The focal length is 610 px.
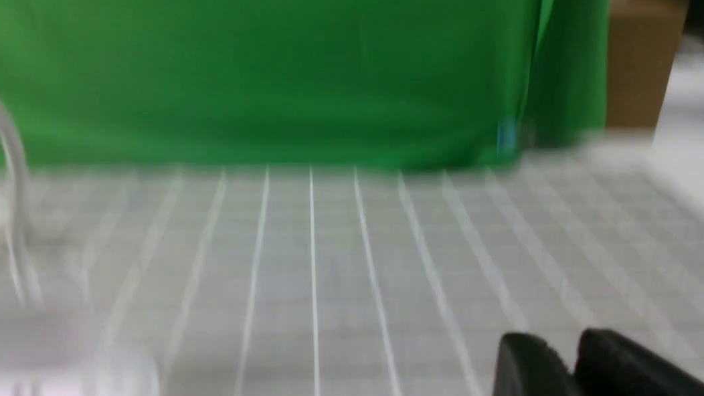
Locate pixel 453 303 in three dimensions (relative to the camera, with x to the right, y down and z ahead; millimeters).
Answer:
(78, 81, 465)

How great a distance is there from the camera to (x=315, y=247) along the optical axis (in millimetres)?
542

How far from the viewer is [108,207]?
60.9cm

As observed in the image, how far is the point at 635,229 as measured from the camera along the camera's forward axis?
0.582 m

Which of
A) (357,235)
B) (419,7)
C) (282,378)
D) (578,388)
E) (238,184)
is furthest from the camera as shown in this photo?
(238,184)

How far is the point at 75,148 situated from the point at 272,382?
0.414 metres

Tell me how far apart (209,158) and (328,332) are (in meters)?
0.315

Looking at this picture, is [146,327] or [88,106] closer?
[146,327]

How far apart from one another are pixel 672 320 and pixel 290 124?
409 millimetres

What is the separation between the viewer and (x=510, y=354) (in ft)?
0.332

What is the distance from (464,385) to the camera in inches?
15.08

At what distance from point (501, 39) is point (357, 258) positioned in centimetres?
28.6

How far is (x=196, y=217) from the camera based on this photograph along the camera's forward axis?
0.593m

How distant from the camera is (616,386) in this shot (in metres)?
0.092

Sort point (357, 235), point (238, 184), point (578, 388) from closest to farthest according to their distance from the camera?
point (578, 388) → point (357, 235) → point (238, 184)

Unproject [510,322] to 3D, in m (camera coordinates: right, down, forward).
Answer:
(0.115, 0.091, 0.444)

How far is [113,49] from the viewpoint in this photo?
61.7 centimetres

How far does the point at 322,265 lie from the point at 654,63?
503 millimetres

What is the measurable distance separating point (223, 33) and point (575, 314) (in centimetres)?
42.2

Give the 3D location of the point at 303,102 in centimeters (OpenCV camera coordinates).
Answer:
(-5.2, -10.4, 65.6)

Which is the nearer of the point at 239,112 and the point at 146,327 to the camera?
the point at 146,327

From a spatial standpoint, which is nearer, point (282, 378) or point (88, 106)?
point (282, 378)

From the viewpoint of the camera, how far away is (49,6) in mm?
594
